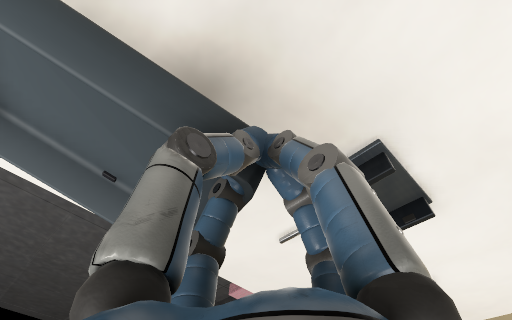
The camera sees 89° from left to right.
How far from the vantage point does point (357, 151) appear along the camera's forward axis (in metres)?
0.341

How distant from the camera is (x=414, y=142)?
329 mm

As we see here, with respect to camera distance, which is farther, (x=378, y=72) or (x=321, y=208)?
(x=378, y=72)

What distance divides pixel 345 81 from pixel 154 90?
0.735 ft

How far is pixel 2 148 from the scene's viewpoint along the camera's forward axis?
203mm

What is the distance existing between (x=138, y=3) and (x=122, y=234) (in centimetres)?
26.7

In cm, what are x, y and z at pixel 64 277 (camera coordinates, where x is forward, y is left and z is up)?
(209.3, 152.3, -93.4)

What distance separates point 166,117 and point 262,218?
34.1 cm

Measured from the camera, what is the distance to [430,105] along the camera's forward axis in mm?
297

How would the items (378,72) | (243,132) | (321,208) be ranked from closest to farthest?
(321,208) < (243,132) < (378,72)

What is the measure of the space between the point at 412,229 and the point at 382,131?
21.5 centimetres

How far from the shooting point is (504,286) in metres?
0.537

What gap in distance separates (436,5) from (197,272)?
0.294m

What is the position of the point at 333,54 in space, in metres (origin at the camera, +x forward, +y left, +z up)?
(0.267, -0.079, 0.107)

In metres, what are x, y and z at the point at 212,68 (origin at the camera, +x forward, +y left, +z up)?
(0.280, 0.046, 0.097)

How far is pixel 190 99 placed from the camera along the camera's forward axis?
0.126 m

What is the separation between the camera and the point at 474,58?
264 millimetres

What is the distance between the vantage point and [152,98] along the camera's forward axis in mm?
116

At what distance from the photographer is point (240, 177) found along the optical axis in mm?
114

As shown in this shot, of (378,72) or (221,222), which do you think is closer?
(221,222)

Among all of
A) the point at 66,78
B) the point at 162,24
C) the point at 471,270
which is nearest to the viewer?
the point at 66,78

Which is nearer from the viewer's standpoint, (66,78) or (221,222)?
(221,222)

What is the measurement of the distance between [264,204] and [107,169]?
0.798 feet
